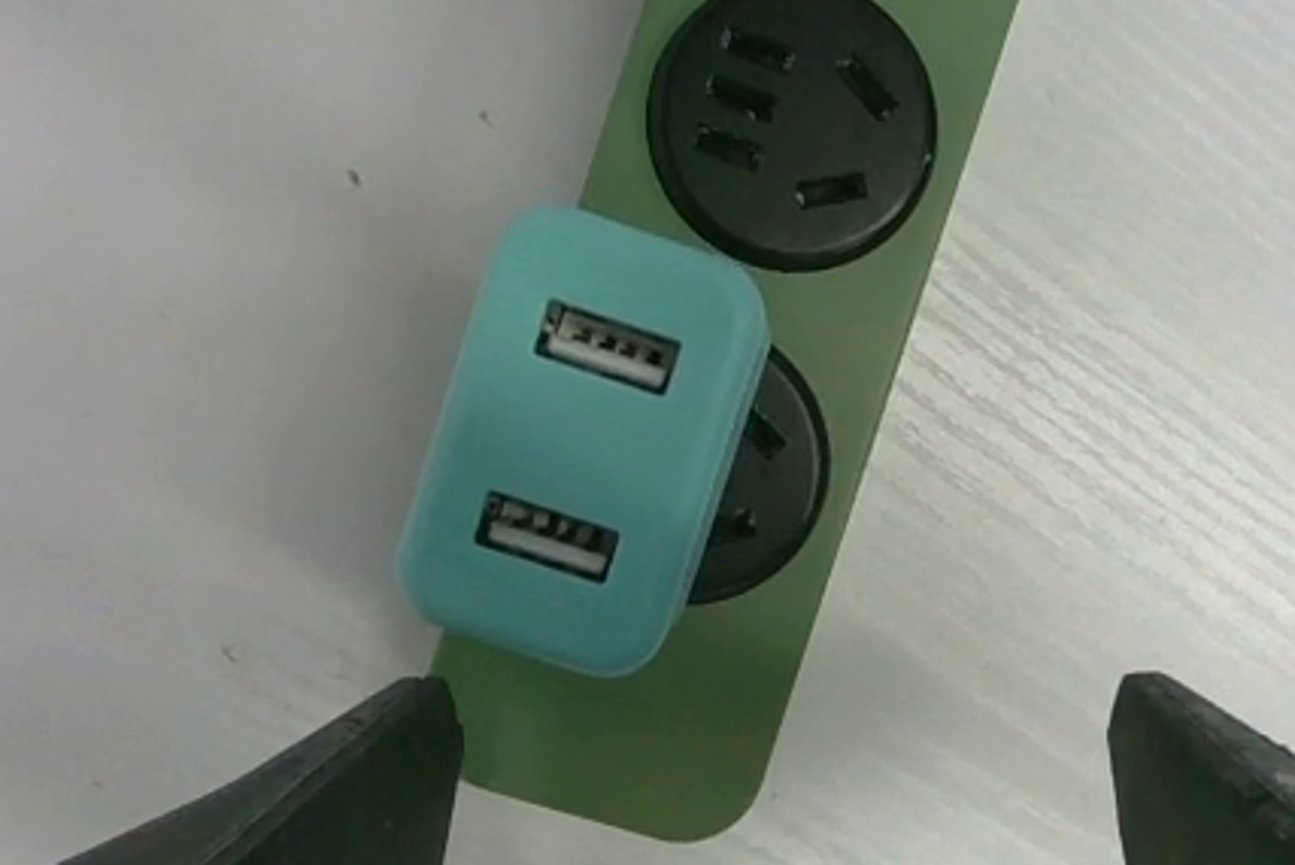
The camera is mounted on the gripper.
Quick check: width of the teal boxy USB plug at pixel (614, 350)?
about 2.6 centimeters
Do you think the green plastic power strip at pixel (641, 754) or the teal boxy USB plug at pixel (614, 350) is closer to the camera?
the teal boxy USB plug
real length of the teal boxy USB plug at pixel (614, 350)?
about 3.9 centimeters
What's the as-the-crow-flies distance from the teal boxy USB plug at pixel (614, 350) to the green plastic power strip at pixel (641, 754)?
about 6.6 centimeters
